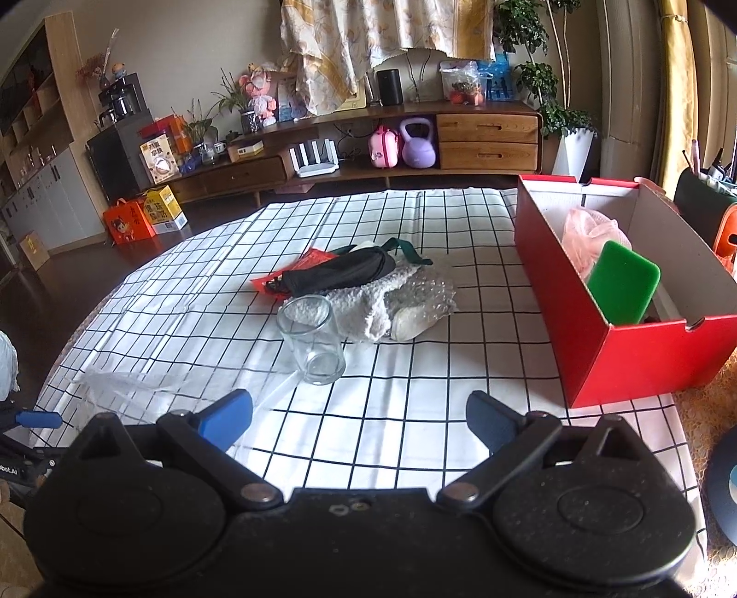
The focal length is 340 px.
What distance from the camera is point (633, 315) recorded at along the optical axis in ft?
0.826

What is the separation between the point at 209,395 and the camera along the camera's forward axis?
0.355 metres

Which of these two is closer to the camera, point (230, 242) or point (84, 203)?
point (230, 242)

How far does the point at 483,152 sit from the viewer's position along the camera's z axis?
4.837ft

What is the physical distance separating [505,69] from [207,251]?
1.768 metres

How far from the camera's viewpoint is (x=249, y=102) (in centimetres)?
171.9

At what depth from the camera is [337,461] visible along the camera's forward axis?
0.278 meters

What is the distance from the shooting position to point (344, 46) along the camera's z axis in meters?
1.385

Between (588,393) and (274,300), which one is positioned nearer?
(588,393)

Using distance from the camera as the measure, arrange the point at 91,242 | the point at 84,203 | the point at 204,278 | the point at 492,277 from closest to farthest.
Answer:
1. the point at 492,277
2. the point at 204,278
3. the point at 84,203
4. the point at 91,242

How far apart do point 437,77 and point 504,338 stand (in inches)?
71.43

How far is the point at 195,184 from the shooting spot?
1915 millimetres

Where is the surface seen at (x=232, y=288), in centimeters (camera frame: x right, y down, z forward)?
(-20.1, -3.8, 50.4)

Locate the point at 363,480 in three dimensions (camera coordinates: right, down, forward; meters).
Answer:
(0.001, 0.139, 0.260)

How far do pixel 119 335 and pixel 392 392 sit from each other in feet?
1.508

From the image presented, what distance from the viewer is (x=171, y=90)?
5.807 feet

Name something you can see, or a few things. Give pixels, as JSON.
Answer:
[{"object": "glass", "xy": [313, 339]}]

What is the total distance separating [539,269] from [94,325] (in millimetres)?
742
